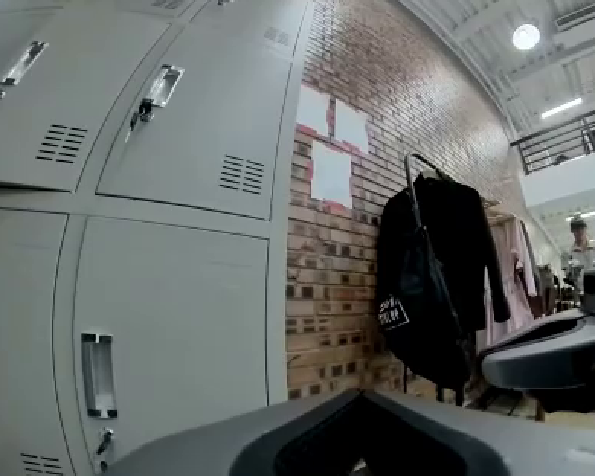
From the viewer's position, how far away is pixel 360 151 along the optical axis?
3.735ft

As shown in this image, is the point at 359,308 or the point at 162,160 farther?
the point at 359,308

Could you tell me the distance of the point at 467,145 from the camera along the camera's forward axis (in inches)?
73.43

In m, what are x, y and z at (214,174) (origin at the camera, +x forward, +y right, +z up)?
(0.371, -0.132, 0.101)

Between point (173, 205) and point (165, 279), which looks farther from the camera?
point (173, 205)

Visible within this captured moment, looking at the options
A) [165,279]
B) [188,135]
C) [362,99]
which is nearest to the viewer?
[165,279]

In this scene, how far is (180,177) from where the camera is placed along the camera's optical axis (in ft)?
1.145

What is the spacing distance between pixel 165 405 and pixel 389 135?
4.992 feet

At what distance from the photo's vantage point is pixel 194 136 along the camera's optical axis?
0.374 meters

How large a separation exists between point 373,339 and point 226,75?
995 mm

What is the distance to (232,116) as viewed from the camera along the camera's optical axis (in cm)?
41.3

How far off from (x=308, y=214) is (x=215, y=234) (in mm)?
607

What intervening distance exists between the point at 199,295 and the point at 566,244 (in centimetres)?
597.9

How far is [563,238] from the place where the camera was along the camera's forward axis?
2688 mm

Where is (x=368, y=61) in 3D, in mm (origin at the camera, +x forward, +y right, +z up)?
(1443, 436, 1288)

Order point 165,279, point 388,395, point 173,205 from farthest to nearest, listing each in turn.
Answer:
point 173,205 > point 165,279 > point 388,395

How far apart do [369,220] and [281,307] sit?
0.804 metres

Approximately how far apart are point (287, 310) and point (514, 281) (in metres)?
1.322

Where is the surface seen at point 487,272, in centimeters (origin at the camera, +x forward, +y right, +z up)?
(74.6, 78.2, -12.1)

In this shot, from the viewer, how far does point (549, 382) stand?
0.074 m

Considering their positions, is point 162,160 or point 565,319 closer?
point 565,319

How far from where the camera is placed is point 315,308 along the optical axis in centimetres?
82.5

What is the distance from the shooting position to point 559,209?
7.394 feet
